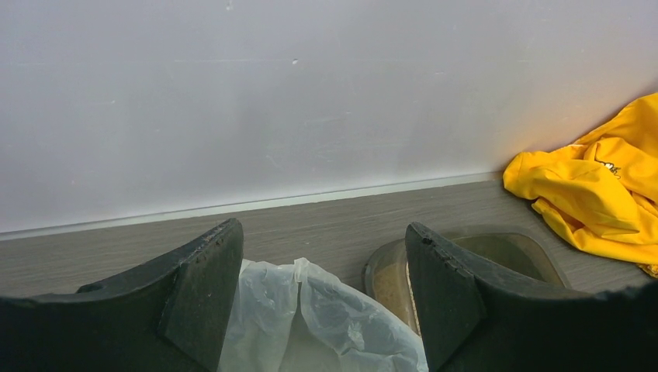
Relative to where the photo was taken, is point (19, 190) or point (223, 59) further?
point (19, 190)

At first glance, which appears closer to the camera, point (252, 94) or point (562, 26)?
point (252, 94)

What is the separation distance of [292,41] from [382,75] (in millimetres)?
124

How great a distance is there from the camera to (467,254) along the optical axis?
10.1cm

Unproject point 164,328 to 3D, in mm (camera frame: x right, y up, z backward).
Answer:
(-39, -33, -78)

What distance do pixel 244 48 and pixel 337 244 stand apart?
11.54 inches

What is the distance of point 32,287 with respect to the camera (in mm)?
395

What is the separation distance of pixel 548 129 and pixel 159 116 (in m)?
0.638

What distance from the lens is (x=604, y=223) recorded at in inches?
20.86

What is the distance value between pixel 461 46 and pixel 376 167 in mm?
217

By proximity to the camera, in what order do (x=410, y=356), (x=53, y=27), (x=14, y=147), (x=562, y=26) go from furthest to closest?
(x=562, y=26), (x=14, y=147), (x=53, y=27), (x=410, y=356)

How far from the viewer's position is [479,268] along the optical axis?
0.090 m

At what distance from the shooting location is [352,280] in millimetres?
464

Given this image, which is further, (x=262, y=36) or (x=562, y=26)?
(x=562, y=26)

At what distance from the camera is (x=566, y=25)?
43.0cm

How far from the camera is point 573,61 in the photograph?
0.487 metres

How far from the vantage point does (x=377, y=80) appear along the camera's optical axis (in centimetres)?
41.8

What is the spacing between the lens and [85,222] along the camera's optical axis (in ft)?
1.500

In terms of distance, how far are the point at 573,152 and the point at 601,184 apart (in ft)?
0.570

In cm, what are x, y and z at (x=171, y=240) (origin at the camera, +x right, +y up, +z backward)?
(-21.7, -7.2, -46.0)

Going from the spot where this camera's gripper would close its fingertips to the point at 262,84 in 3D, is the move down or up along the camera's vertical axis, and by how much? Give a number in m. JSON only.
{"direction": "up", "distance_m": 0.136}

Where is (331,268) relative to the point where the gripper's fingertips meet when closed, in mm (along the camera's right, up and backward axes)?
(6, -95, -323)

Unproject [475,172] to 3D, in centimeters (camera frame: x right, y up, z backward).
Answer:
(28.5, 3.1, -65.2)

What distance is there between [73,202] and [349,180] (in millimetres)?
392

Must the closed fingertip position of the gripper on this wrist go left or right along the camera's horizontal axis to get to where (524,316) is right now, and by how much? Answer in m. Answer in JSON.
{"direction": "right", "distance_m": 0.037}

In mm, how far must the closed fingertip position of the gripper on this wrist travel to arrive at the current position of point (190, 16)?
264

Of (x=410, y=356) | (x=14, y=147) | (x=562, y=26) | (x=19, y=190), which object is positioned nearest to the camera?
(x=410, y=356)
